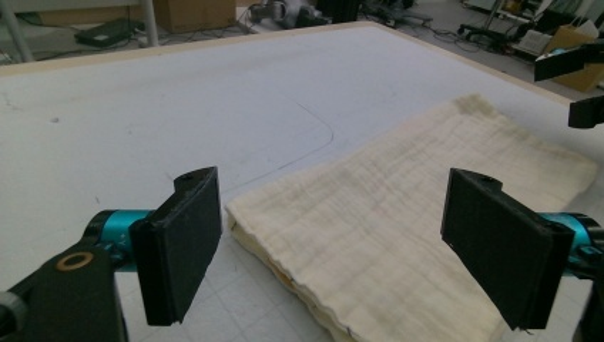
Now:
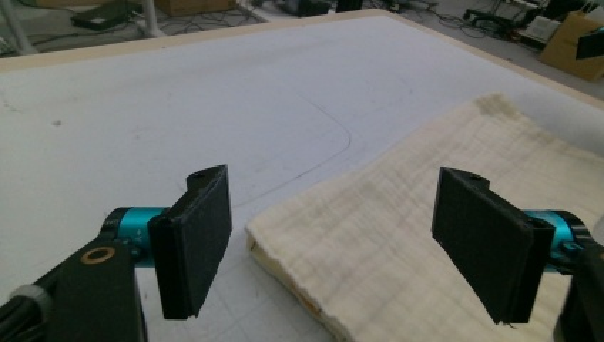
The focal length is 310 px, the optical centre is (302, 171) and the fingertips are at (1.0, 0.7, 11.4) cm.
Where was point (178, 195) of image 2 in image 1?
[164, 197]
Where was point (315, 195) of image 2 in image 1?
[293, 181]
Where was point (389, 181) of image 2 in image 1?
[365, 170]
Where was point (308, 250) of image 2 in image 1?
[284, 228]
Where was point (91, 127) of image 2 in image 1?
[87, 124]
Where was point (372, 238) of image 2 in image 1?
[346, 220]
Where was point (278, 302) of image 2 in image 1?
[256, 276]
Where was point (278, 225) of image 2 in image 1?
[256, 205]
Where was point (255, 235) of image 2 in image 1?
[234, 213]
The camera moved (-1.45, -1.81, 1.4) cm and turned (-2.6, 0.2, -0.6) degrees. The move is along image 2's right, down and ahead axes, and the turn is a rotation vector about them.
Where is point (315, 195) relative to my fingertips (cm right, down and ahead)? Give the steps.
Same point in image 1: (293, 181)
Lens distortion: small
Without the rotation = (293, 181) rotated by (2.6, -0.2, 0.6) degrees = (292, 167)
Disparity in y = 167 − 195 = -28 px
Pixels from centre = 167 − 171 = -4 px
Depth = (focal length × move down − pixels from centre × move ahead) / disparity = (310 × (-1.81) − (-4) × 1.4) / (-28) = (-561.1 − (-5.6)) / (-28) = -555.5 / (-28) = 19.8 cm
Right of the camera = (x − centre x) × depth / focal length = (315 − 302) × 19.8 / 310 = 0.8 cm
Down from the camera = (y − centre y) × depth / focal length = (195 − 171) × 19.8 / 310 = 1.5 cm
Offset = (right, down, depth) − fingertips = (0.8, 1.5, 19.8) − (1.0, 0.7, 11.4) = (-0.2, 0.8, 8.4) cm
Between the fingers? no
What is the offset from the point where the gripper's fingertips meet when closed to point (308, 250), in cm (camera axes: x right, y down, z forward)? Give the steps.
Same point in image 1: (284, 228)
Lens distortion: small
Without the rotation = (284, 228) rotated by (2.6, -0.2, 0.6) degrees = (283, 213)
Disparity in y = 213 − 250 = -37 px
Pixels from centre = 213 − 171 = 42 px
Depth = (focal length × move down − pixels from centre × move ahead) / disparity = (310 × (-1.81) − 42 × 1.4) / (-37) = (-561.1 − 58.8) / (-37) = -619.9 / (-37) = 16.8 cm
Right of the camera = (x − centre x) × depth / focal length = (308 − 302) × 16.8 / 310 = 0.3 cm
Down from the camera = (y − centre y) × depth / focal length = (250 − 171) × 16.8 / 310 = 4.3 cm
Offset = (right, down, depth) − fingertips = (0.3, 4.3, 16.8) − (1.0, 0.7, 11.4) = (-0.7, 3.6, 5.4) cm
Between the fingers? no
